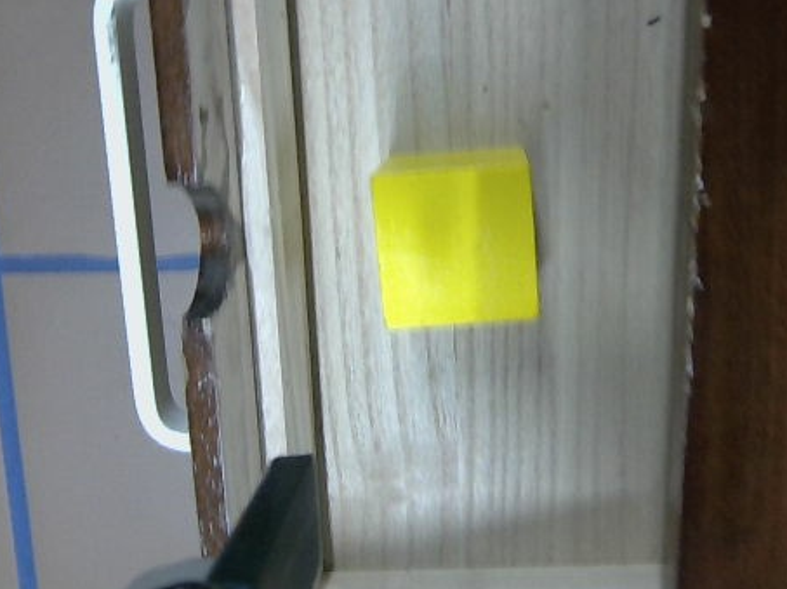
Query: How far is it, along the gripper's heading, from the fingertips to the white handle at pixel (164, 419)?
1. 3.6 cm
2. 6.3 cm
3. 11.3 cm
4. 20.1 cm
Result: 3
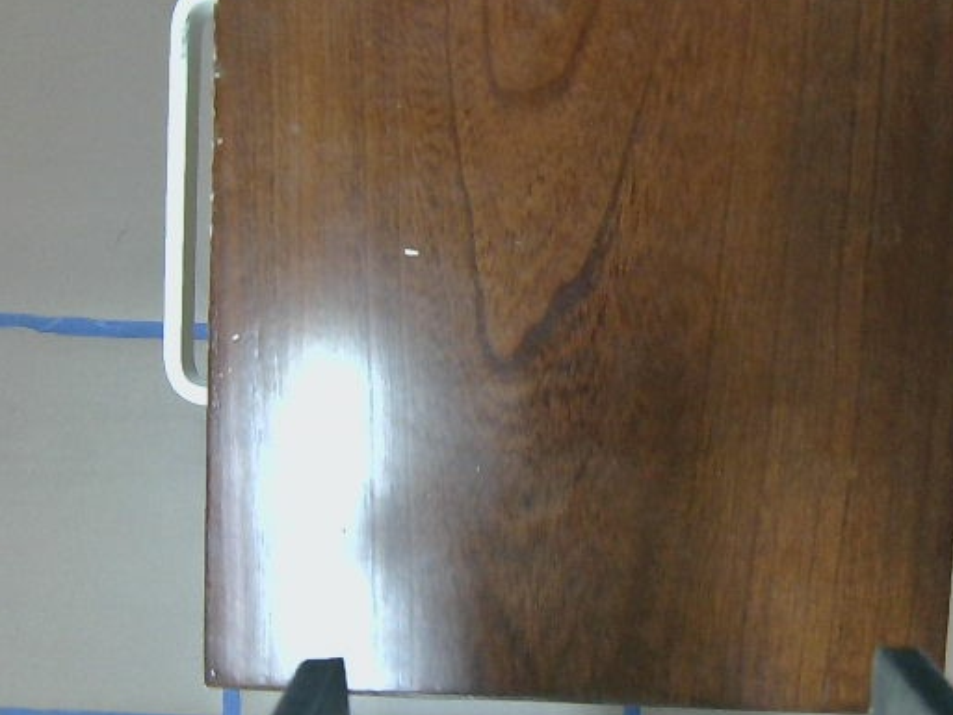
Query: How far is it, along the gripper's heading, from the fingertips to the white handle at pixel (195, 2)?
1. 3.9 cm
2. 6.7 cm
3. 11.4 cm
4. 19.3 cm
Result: 4
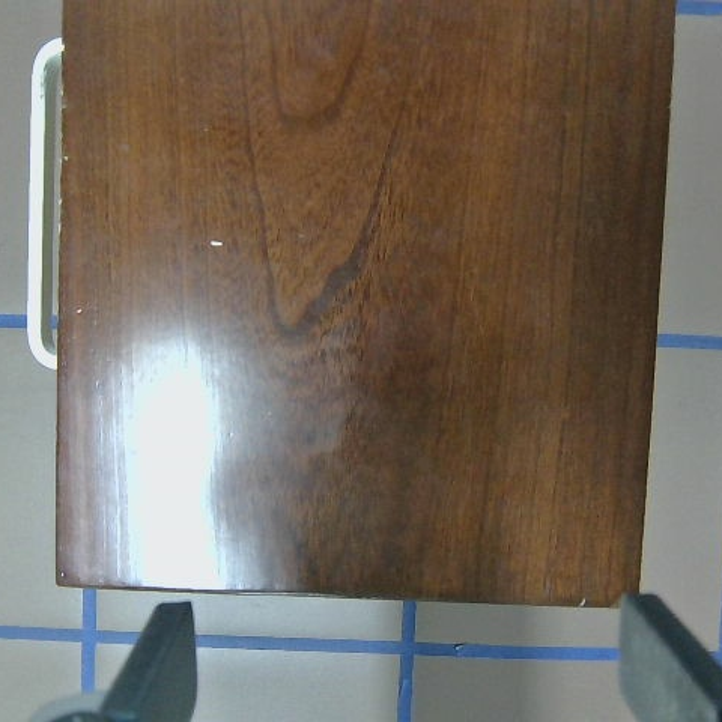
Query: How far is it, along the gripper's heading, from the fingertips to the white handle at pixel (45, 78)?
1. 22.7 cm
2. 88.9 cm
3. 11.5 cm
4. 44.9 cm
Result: 1
